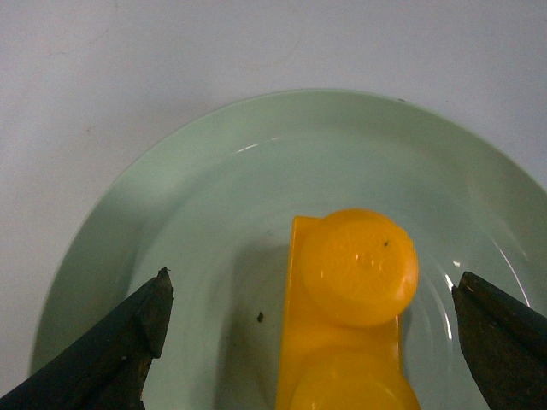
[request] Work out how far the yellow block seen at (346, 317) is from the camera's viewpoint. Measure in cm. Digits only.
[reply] 8
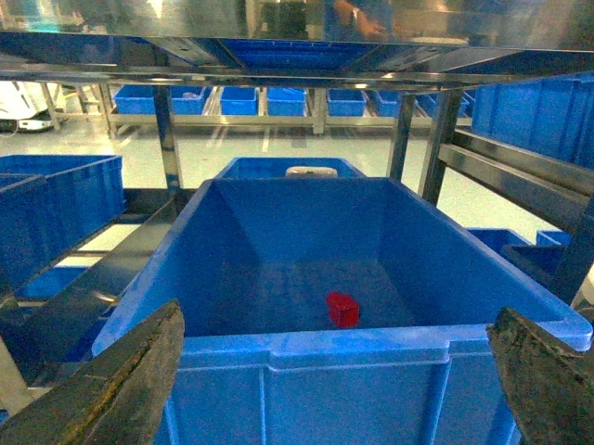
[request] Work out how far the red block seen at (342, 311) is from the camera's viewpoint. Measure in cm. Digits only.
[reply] 53
